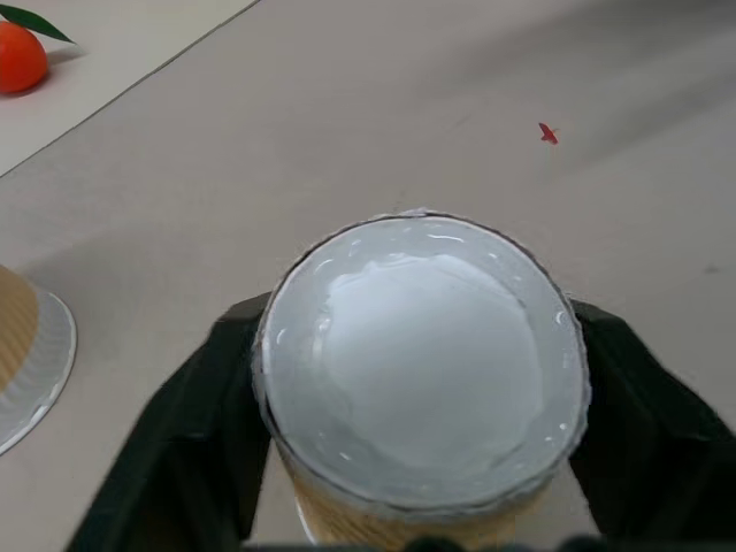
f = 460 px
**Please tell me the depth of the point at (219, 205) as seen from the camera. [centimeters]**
I'd estimate 21.2 cm.

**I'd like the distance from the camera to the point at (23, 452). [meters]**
That's 0.159 m.

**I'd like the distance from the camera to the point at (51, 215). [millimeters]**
220 mm from the camera.

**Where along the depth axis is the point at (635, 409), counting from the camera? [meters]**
Depth: 0.063 m.

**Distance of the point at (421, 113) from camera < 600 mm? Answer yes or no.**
Yes.

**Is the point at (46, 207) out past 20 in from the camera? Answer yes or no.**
No.

